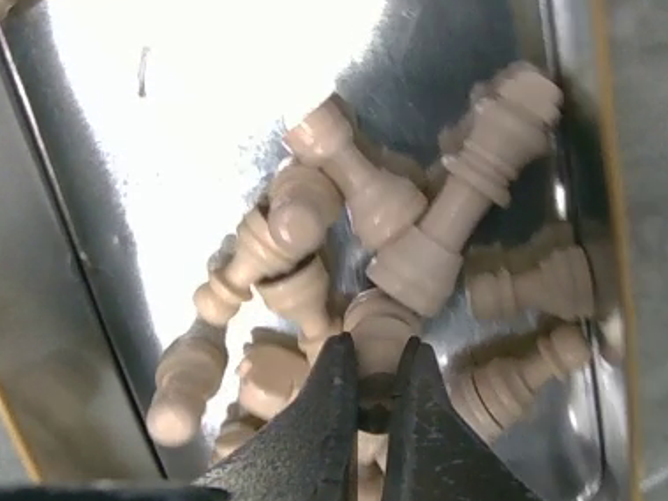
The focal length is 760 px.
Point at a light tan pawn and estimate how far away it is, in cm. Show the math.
Position in the image: (383, 200)
Endpoints: (311, 111), (401, 231)
Size in the image = sqrt((401 - 311)**2 + (231 - 111)**2) = 150 px
True size ~ 3.0 cm
Distance = focal length * true size / size in the image = 760 * 3.0 / 150 = 15.2 cm
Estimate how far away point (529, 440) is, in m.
0.200
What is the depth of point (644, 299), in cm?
18.8
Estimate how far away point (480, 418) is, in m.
0.180
